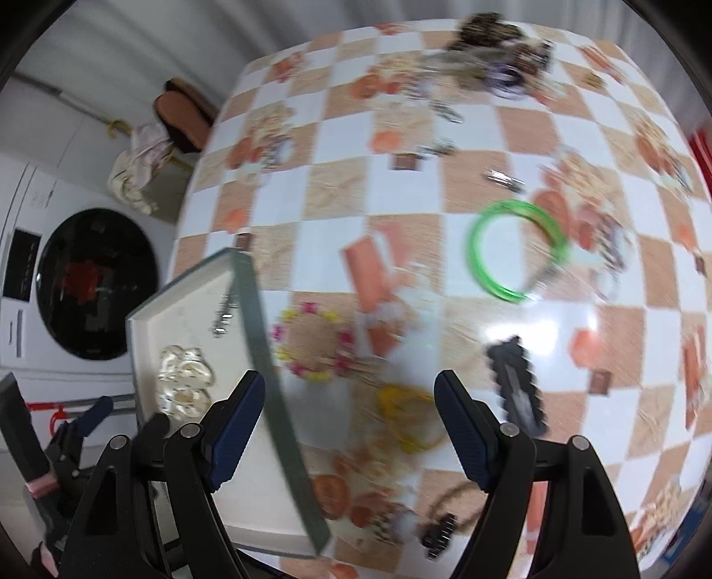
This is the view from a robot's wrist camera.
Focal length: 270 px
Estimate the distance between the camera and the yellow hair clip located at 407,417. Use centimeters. 18.7 cm
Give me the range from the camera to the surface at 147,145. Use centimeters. 54.2 cm
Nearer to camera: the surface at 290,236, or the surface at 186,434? the surface at 186,434
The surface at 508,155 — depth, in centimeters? 18.3 cm
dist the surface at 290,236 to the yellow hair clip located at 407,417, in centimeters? 18.4 cm
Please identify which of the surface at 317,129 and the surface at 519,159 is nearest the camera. the surface at 519,159
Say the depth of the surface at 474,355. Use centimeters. 17.7 cm
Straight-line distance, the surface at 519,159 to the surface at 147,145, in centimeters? 89.5 cm
